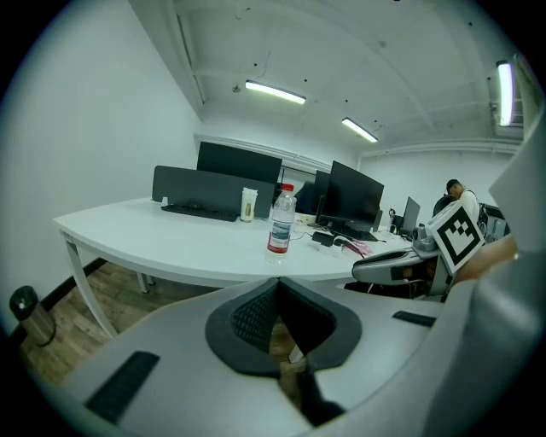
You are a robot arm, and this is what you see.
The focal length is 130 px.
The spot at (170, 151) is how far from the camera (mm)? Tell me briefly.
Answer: Looking through the camera, the spot at (170, 151) is about 1799 millimetres away.
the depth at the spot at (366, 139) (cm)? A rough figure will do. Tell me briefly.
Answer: The distance between the lens and the spot at (366, 139) is 352 centimetres.
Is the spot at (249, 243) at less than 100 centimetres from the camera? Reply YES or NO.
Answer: YES
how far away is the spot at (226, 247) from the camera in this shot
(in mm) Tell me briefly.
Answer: From the viewpoint of this photo, the spot at (226, 247) is 400 millimetres away.
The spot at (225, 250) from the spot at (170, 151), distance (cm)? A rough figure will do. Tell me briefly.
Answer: The spot at (225, 250) and the spot at (170, 151) sit about 254 centimetres from each other.
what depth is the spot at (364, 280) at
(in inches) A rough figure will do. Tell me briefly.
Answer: The distance from the camera to the spot at (364, 280) is 6 inches.
